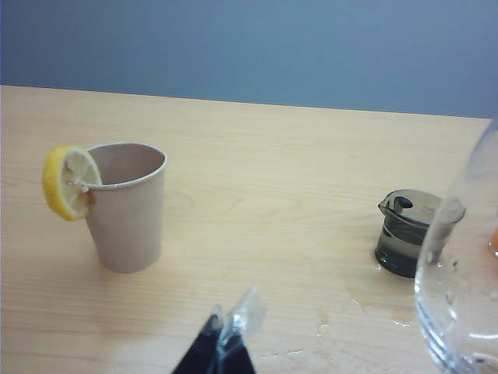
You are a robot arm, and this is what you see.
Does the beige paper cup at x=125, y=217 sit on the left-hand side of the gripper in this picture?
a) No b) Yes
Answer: b
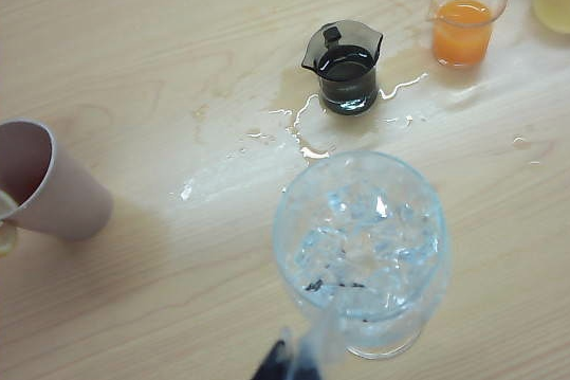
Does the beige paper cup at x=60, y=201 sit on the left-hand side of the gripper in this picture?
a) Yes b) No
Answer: a
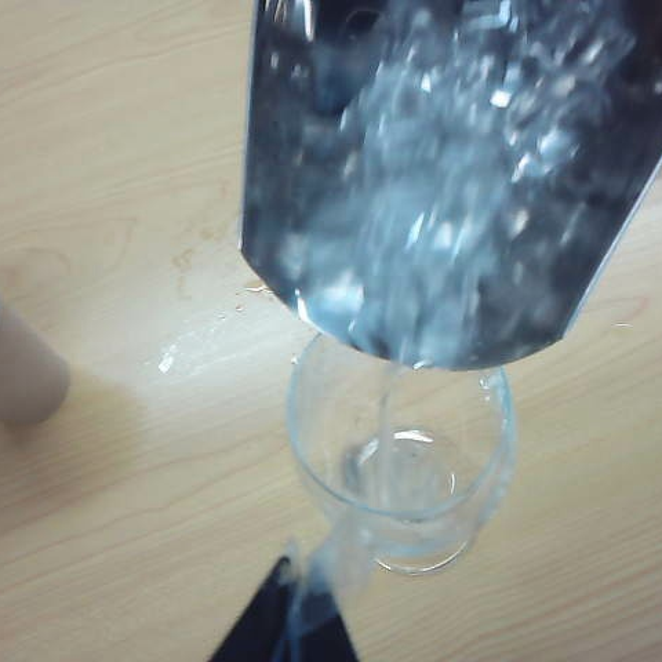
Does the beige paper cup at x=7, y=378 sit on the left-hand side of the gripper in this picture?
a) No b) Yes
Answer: b
